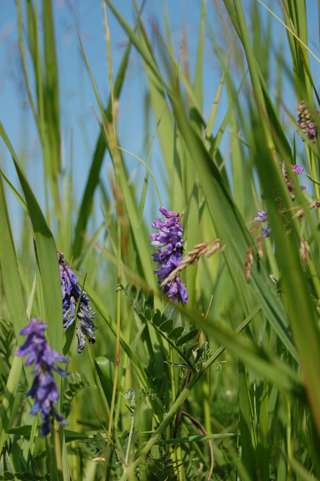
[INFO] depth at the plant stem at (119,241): 283mm
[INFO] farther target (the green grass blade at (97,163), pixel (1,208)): the green grass blade at (97,163)
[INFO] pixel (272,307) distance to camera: 235mm
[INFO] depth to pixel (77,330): 302mm
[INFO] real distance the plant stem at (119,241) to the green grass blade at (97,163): 142mm
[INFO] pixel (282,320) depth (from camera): 235mm
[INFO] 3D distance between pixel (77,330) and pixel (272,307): 109mm
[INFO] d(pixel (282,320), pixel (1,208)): 131mm
